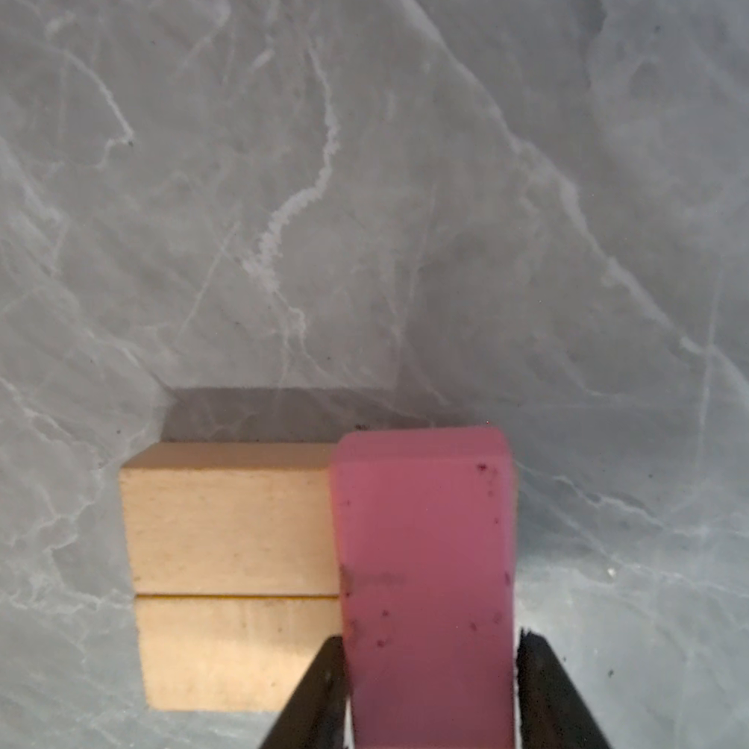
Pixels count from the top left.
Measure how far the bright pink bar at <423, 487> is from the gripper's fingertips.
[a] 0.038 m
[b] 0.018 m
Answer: a
